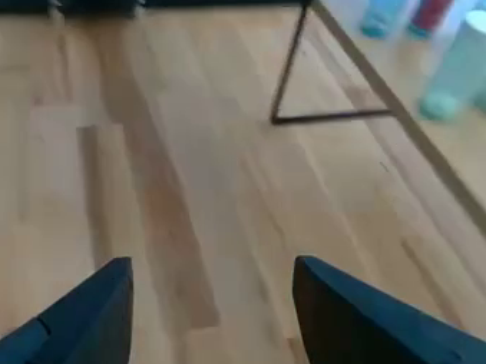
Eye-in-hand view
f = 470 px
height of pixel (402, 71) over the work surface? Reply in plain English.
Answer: Measured up from the work surface, pixel (402, 71) is at 14.8 cm.
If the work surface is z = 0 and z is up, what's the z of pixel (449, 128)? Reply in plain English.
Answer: Relative to the work surface, the height of pixel (449, 128) is 14.8 cm.
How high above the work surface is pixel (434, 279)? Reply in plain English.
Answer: Relative to the work surface, the height of pixel (434, 279) is 0.0 cm.
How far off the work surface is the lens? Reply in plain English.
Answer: The lens's height over the work surface is 32.4 cm.
